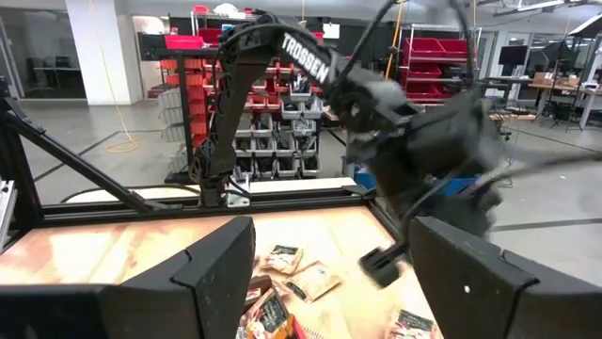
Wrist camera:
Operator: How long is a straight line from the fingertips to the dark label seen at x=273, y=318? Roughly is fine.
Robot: 30 cm.
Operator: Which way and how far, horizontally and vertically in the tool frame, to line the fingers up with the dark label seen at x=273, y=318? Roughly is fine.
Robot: Left by 5 cm; down by 23 cm.
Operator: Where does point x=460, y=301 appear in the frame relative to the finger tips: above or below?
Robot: Below.
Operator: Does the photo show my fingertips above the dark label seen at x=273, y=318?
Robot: Yes.
